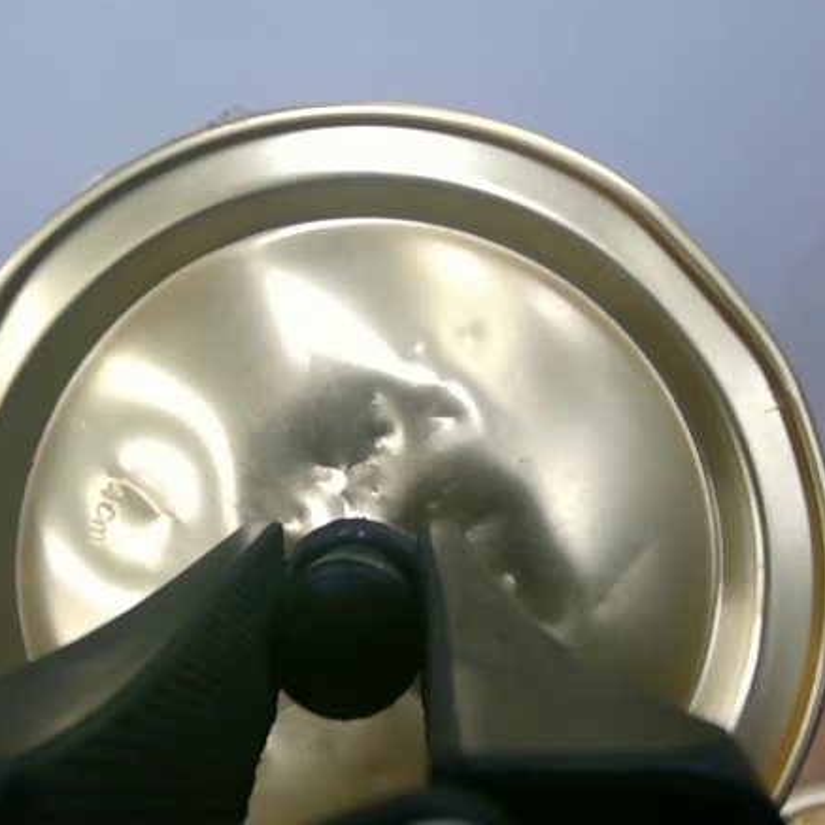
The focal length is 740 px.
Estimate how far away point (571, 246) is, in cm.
13.4
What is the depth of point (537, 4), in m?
0.286
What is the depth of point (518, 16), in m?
0.288
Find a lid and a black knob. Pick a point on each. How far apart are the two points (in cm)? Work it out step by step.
Lid: pixel (314, 316), depth ~ 14.0 cm
Black knob: pixel (348, 616), depth ~ 11.3 cm
Difference in the image plane ~ 4.9 cm
Depth difference = 14.0 - 11.3 = 2.7 cm
Straight-line distance = sqrt(difference in the image plane**2 + depth difference**2) = sqrt(4.9**2 + 2.7**2) = 5.6 cm
